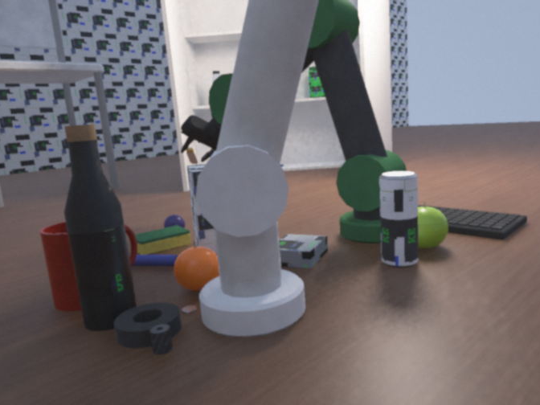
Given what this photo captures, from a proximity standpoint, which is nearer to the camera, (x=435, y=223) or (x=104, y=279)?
(x=104, y=279)

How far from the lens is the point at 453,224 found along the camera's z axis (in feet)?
2.46

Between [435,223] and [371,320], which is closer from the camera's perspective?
[371,320]

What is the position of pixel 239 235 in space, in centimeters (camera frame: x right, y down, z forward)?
(-3.1, 3.4, 43.6)

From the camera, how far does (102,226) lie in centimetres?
47.9

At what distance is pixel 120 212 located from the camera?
1.637ft

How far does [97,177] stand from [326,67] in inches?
17.02

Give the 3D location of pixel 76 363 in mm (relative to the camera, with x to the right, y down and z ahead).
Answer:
(-191, 159, 433)

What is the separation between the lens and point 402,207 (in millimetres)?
583

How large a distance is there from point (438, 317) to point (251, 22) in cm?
36.5

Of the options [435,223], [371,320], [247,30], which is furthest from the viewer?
[435,223]

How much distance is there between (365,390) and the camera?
0.35m

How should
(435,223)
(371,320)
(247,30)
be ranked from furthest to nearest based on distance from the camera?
(435,223)
(371,320)
(247,30)

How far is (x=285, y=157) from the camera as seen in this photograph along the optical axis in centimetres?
194.7

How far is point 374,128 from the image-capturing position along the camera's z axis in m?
0.73

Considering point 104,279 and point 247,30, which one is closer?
point 247,30

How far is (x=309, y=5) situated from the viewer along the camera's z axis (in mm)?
422

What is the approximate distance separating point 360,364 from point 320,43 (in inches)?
20.81

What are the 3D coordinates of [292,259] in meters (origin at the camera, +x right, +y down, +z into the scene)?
(0.034, 0.087, 0.643)

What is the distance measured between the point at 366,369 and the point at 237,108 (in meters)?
0.28

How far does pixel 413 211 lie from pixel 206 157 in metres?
0.54

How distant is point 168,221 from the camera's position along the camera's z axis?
34.51 inches

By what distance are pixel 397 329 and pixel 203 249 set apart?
0.27 meters
